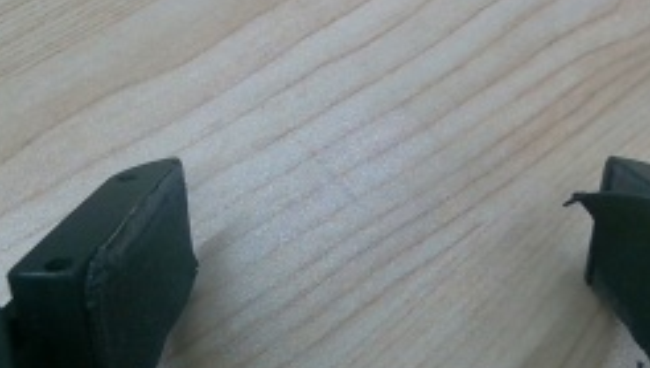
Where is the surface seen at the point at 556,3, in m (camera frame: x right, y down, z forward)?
(0.056, -0.043, 0.137)

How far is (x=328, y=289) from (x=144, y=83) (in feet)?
0.209

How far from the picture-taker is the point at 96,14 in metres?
0.141

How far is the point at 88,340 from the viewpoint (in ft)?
0.224

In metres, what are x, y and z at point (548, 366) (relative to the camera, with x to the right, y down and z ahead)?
(0.041, 0.033, 0.101)

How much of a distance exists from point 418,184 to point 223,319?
1.86 inches

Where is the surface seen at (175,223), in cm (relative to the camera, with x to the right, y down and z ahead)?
(-2.4, 0.6, 9.4)

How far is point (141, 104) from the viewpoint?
130mm

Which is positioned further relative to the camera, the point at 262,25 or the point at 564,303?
the point at 262,25

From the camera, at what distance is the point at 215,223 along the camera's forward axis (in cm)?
11.6

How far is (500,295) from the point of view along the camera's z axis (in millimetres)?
107

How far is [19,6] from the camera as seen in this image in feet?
0.470

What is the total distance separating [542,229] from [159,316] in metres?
0.074

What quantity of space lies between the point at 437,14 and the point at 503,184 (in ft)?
0.150

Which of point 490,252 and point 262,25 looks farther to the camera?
point 262,25

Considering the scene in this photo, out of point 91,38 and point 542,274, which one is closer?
point 542,274

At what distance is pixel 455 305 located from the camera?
107mm

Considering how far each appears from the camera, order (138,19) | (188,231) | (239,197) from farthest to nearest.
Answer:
(138,19) > (239,197) > (188,231)

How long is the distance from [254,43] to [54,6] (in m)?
0.051

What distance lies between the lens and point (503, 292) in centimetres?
10.7

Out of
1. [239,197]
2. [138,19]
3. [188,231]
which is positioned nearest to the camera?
[188,231]

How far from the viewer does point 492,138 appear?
12.2 cm
